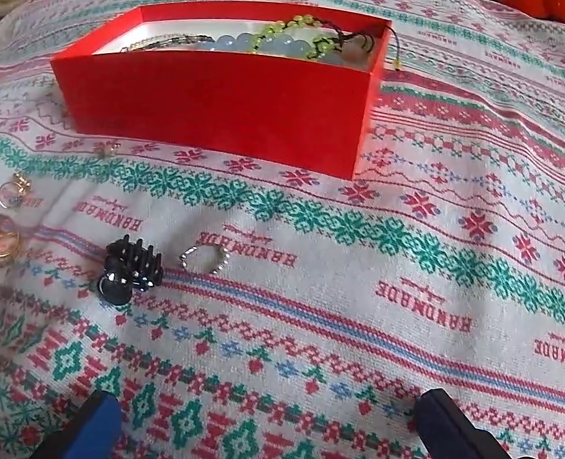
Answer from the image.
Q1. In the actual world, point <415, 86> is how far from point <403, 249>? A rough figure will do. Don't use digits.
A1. fourteen centimetres

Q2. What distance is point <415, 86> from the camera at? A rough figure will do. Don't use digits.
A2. twenty-two centimetres

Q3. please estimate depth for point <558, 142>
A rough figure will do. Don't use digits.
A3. twenty centimetres

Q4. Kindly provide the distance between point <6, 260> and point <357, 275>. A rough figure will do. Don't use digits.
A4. sixteen centimetres

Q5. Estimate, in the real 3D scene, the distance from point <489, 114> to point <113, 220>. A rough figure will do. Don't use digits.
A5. twenty-three centimetres

